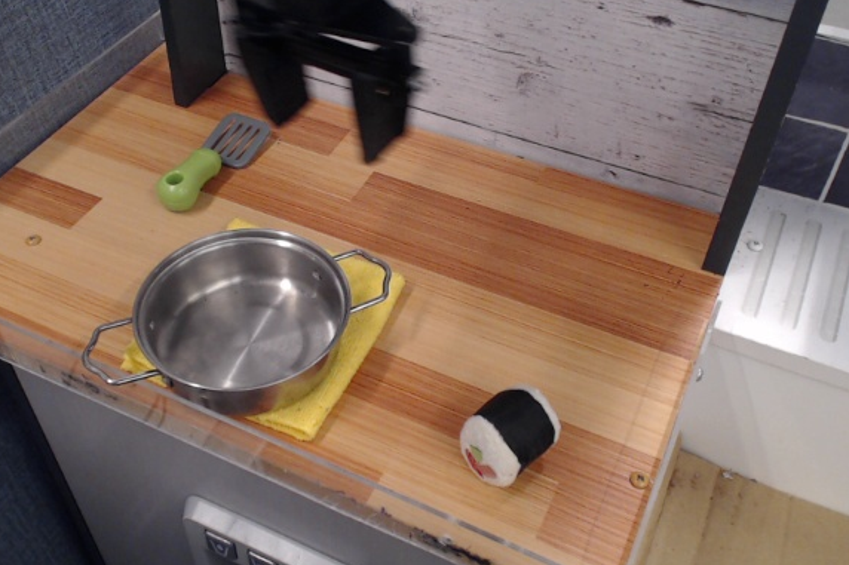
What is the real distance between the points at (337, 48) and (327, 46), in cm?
0.5
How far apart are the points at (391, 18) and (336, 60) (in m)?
0.033
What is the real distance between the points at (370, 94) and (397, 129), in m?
0.043
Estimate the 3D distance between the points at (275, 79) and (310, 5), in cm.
6.2
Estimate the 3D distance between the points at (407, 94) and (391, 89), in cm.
0.8
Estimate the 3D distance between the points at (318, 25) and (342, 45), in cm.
2.2
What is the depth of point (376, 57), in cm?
36.4
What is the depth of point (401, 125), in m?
0.406
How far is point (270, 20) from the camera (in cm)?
40.2
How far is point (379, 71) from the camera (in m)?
0.362
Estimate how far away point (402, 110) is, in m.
0.399
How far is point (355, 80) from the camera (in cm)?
36.7
